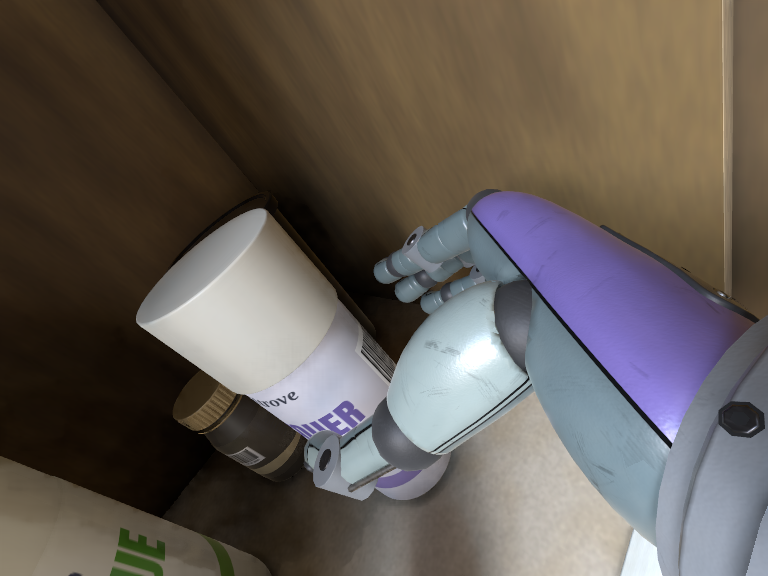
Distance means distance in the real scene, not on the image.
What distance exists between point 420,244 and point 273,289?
0.06 metres

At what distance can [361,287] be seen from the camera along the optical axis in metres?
0.43

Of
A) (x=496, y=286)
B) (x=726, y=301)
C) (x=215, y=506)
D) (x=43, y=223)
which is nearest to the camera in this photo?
(x=726, y=301)

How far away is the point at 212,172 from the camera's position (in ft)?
1.18

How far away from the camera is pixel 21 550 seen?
143 mm

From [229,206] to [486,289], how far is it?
349 millimetres

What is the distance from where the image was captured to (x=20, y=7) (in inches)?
10.37

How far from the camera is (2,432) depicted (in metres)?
0.28

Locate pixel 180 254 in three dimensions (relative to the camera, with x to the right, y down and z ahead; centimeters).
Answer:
(-17.6, -2.9, 31.9)

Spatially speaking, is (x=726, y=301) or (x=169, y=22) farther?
(x=169, y=22)

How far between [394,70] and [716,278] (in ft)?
0.60

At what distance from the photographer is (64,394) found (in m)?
0.30

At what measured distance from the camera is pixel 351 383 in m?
0.18

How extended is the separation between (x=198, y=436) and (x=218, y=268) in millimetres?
310

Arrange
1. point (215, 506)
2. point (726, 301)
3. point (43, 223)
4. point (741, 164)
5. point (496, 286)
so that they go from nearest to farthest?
1. point (726, 301)
2. point (496, 286)
3. point (741, 164)
4. point (43, 223)
5. point (215, 506)

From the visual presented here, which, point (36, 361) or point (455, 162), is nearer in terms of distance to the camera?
point (455, 162)

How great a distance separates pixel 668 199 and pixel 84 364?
1.359 feet

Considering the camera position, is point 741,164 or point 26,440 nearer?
point 741,164

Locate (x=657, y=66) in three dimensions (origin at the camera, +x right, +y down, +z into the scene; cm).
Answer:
(9.3, -7.6, 12.5)

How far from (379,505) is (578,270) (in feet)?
0.78

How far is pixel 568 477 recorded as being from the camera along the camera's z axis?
20.5cm

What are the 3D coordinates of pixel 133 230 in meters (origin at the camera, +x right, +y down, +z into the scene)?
(-0.219, -0.050, 0.321)

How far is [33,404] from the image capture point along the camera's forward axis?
28.9 centimetres
